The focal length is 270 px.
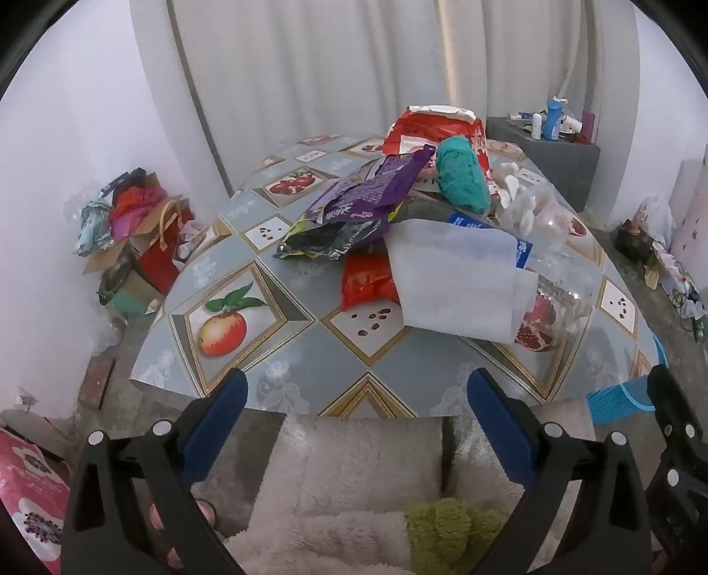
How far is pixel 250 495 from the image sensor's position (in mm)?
528

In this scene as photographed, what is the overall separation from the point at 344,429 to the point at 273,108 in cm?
132.5

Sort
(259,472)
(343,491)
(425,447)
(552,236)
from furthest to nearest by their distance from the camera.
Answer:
(259,472) > (552,236) > (425,447) > (343,491)

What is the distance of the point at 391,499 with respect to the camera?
6.64 inches

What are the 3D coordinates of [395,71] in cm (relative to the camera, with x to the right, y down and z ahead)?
(18.1, -98.2, 86.3)

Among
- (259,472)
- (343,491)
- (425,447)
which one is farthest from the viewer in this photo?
(259,472)

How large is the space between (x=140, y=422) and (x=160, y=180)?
105.3 cm

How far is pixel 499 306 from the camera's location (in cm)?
17.8

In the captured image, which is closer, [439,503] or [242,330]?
[439,503]

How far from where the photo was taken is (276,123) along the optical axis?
105.9 centimetres

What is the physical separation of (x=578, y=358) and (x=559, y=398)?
0.047 metres

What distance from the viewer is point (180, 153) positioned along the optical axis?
91.2 cm

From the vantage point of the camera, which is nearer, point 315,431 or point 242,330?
point 315,431

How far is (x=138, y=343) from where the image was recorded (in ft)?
2.994

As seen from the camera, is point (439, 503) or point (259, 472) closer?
point (439, 503)

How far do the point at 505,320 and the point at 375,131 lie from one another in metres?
1.220

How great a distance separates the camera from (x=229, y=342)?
0.246 m

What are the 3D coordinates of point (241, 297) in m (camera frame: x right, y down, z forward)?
(-0.124, -0.002, 0.284)

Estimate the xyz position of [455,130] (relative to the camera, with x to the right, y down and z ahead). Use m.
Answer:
(0.148, -0.245, 0.320)

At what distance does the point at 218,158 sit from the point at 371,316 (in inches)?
54.70

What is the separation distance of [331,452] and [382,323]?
0.394 feet

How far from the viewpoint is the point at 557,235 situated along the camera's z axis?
0.787 feet

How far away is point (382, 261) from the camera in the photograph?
258mm
